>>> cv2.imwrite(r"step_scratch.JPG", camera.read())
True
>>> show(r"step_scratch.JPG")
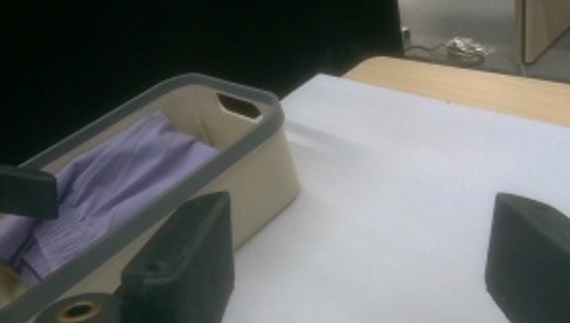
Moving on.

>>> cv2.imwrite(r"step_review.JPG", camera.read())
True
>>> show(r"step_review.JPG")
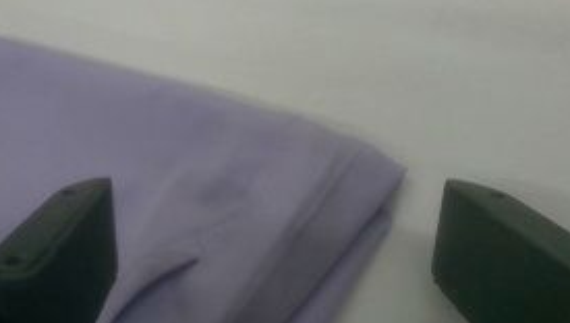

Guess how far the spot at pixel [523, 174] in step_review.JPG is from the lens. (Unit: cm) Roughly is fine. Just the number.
12
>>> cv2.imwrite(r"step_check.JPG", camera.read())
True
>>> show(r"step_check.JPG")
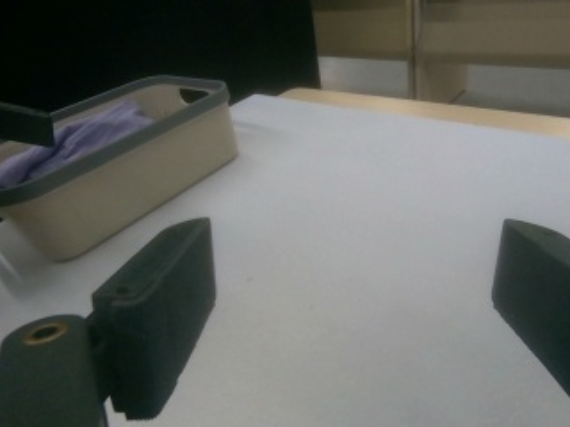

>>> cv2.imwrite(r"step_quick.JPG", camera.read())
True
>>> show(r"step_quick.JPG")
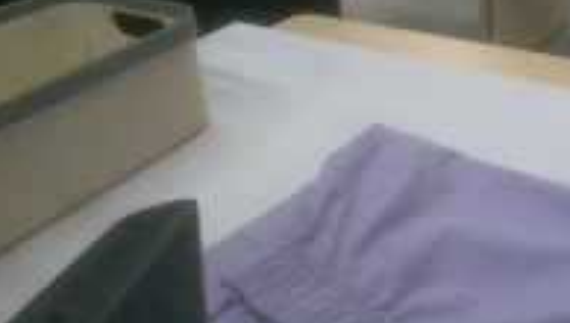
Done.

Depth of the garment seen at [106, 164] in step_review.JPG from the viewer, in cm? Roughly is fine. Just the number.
13
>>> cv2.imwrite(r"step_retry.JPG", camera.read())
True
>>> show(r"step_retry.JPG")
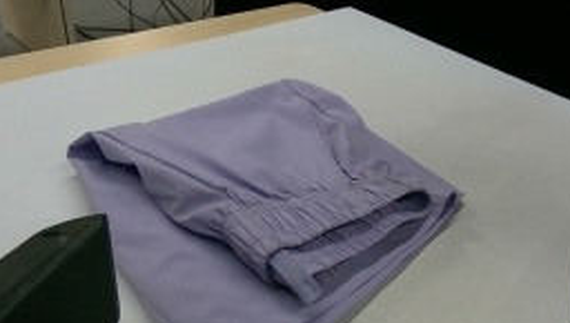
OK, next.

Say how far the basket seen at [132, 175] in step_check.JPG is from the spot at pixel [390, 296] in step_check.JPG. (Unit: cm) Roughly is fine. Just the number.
28
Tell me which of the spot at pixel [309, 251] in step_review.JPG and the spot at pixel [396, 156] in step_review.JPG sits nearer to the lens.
spot at pixel [309, 251] in step_review.JPG
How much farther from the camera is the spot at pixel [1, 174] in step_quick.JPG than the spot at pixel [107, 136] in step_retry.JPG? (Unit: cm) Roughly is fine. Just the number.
8
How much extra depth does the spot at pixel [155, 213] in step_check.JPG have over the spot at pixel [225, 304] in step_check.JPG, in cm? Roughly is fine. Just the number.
13
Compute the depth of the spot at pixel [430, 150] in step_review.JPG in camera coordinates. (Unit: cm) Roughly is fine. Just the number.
13
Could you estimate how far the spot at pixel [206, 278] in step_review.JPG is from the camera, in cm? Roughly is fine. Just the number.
10
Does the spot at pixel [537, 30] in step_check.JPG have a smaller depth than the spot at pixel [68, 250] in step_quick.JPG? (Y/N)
N.
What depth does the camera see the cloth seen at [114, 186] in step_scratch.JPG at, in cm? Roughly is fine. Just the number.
43
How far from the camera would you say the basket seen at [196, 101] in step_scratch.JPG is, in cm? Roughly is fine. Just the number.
49
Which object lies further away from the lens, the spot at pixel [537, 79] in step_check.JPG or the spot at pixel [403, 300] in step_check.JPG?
spot at pixel [537, 79] in step_check.JPG
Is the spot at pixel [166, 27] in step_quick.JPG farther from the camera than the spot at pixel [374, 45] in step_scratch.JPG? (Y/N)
N.
